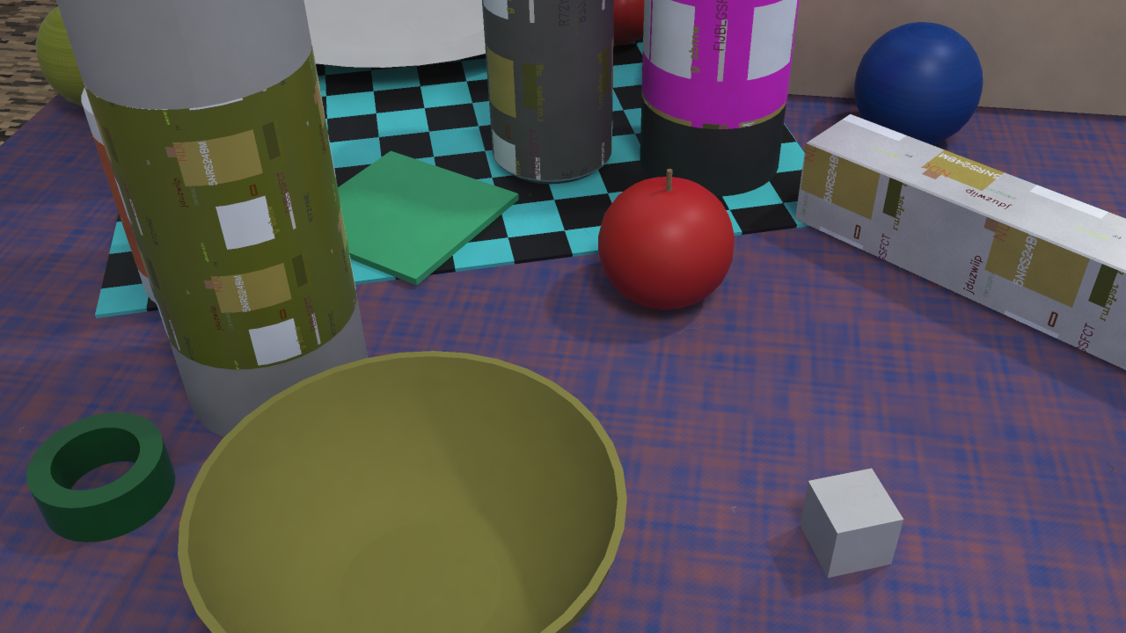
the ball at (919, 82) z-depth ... 55.5 cm
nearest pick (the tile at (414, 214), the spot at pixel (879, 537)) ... The spot at pixel (879, 537)
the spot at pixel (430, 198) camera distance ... 55.9 cm
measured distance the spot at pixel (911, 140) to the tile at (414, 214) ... 24.7 cm
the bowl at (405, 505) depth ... 39.9 cm
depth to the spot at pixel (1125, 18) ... 58.5 cm
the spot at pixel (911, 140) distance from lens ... 51.4 cm
